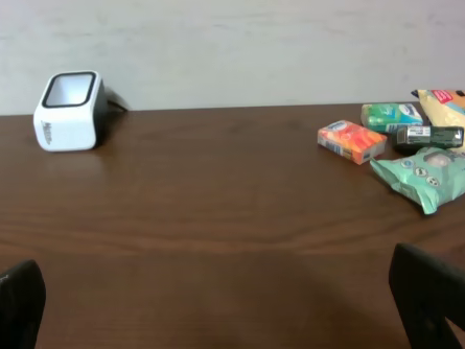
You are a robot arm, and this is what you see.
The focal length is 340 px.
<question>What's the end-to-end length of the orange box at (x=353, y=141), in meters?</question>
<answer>0.078m</answer>
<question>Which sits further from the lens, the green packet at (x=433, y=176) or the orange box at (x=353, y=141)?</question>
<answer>the orange box</answer>
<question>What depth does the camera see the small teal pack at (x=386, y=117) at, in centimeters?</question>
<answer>47.3cm</answer>
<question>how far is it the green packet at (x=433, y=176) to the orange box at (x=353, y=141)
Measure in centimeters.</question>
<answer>9.9cm</answer>
